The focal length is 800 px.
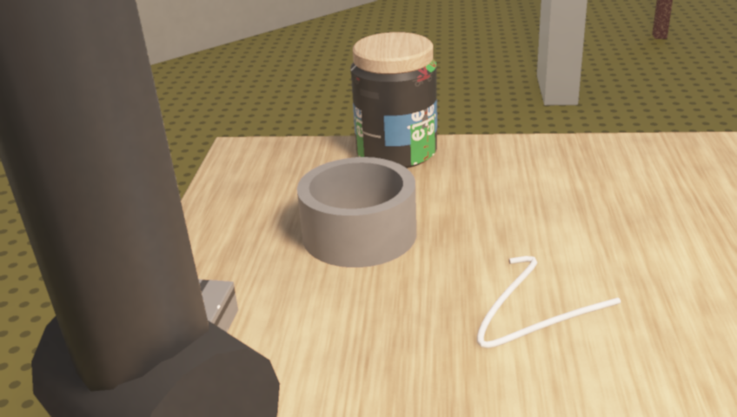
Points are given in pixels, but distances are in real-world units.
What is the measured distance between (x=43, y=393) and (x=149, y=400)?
0.259 ft

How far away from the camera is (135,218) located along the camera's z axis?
1.002ft

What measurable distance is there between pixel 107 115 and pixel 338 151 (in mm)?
521

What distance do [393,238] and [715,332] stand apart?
0.782ft

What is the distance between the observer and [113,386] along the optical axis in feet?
1.121

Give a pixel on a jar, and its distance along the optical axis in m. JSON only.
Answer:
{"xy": [395, 98], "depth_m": 0.716}

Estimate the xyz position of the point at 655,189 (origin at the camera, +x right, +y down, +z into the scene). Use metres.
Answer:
(0.253, -0.016, 0.702)

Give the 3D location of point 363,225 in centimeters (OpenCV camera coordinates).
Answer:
(-0.4, 1.3, 60.4)

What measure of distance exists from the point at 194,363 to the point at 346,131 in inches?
101.07

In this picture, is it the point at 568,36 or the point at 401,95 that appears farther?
the point at 568,36

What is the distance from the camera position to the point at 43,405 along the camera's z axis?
1.261ft

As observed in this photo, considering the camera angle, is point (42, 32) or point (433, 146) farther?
point (433, 146)

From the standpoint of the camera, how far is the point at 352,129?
9.513 feet

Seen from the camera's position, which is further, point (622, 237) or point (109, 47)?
point (622, 237)

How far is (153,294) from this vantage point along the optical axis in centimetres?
32.5

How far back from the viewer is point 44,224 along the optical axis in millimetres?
302

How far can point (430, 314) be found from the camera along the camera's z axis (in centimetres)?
56.9

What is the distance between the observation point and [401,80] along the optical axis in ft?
2.324
